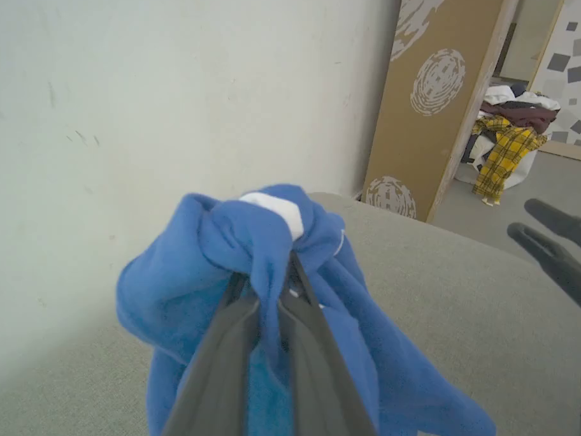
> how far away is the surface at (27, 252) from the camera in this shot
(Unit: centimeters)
41.2 centimeters
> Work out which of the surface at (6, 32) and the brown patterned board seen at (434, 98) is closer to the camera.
The surface at (6, 32)
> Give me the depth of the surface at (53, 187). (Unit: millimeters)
407 millimeters
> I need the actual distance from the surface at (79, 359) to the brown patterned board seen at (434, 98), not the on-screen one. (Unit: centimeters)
94.9 centimeters
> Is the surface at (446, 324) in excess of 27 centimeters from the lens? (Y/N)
Y
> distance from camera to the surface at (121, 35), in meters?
0.396 meters
